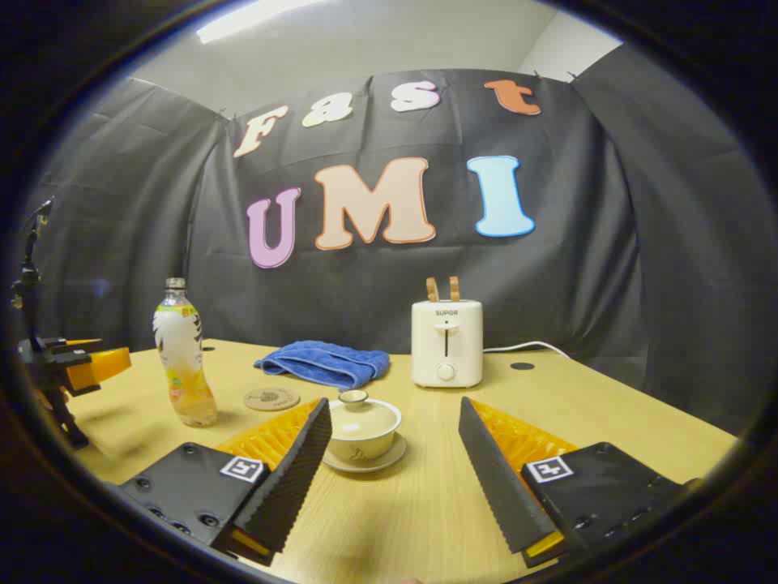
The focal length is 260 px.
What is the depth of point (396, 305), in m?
0.816
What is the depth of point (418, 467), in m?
0.212
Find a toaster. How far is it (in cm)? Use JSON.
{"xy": [446, 342], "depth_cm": 45.2}
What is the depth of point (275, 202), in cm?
86.4
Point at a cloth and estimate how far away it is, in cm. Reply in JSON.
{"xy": [324, 363], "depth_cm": 50.0}
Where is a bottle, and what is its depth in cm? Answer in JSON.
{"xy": [182, 357], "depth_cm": 22.6}
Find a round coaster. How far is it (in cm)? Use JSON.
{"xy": [271, 398], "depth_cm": 36.8}
